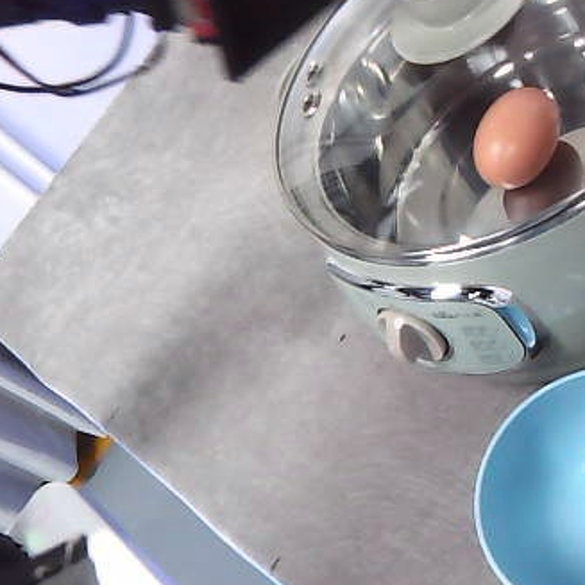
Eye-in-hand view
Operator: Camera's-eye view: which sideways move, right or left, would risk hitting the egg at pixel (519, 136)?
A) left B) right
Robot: B)
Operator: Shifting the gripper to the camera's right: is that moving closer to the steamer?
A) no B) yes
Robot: B)
